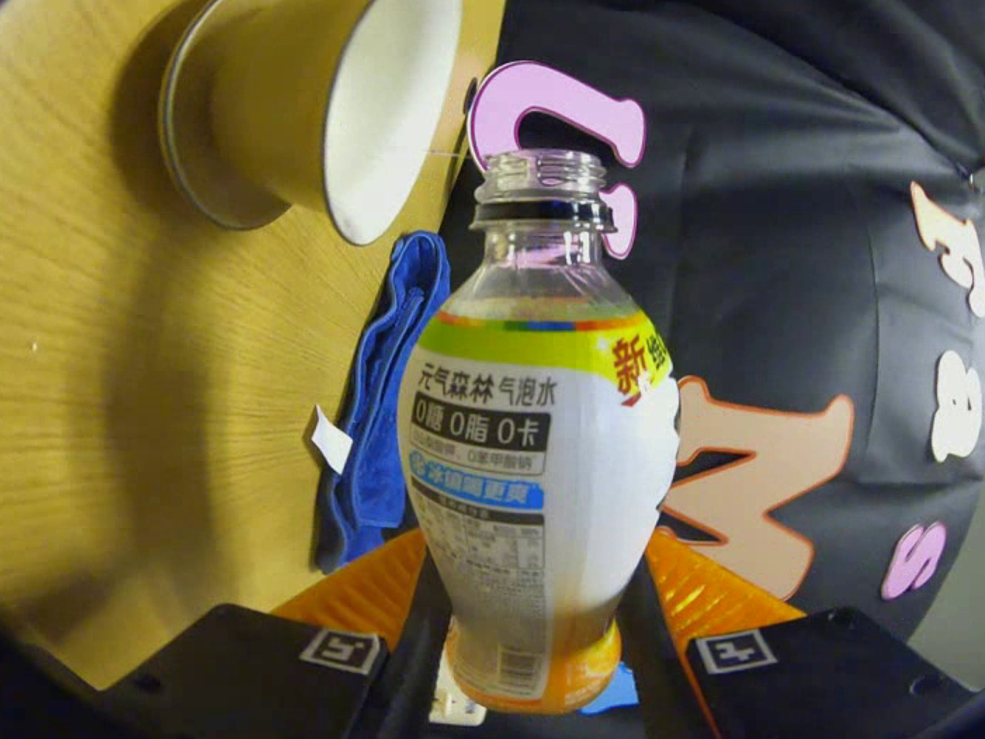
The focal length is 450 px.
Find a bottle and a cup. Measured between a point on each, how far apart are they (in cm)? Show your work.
Bottle: pixel (538, 401), depth ≈ 6.6 cm
Cup: pixel (339, 56), depth ≈ 6.1 cm
Gap across the image ≈ 7.7 cm
Depth gap = 6.6 - 6.1 = 0.5 cm
Total distance = √(gap across the image² + depth gap²) = √(7.7² + 0.5²) = 7.7 cm
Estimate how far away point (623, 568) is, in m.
0.080
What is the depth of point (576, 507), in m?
0.068
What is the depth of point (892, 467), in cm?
58.5
